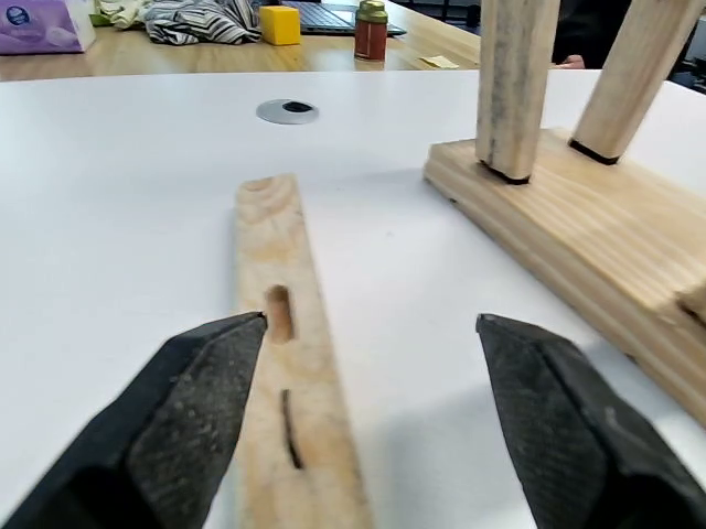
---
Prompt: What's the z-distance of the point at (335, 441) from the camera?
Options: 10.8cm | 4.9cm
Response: 10.8cm

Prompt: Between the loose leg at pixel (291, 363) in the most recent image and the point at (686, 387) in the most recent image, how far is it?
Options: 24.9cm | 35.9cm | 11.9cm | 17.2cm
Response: 17.2cm

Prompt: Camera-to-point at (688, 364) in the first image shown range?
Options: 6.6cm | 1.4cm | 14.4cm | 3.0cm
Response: 14.4cm

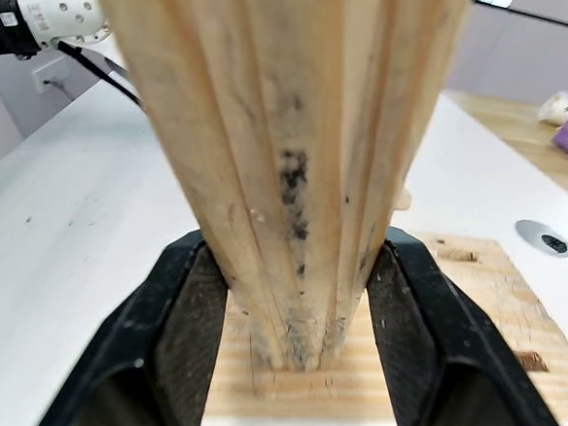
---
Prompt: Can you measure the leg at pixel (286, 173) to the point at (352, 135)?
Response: 1.4cm

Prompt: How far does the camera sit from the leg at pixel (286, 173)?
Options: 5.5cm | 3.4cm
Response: 5.5cm

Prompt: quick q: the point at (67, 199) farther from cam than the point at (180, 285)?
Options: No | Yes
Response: Yes

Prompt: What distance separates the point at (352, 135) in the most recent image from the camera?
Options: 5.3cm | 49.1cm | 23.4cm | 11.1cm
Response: 5.3cm

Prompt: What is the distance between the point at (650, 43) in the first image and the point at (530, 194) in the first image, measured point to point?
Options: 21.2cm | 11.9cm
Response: 11.9cm

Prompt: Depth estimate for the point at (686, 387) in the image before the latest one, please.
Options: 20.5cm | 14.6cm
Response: 14.6cm

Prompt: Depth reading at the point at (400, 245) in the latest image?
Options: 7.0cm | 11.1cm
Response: 7.0cm

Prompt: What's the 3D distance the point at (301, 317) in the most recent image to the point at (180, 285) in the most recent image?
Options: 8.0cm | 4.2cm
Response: 4.2cm

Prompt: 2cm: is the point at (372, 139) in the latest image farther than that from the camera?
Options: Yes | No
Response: Yes

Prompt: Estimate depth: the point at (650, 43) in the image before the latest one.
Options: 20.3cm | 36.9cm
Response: 20.3cm

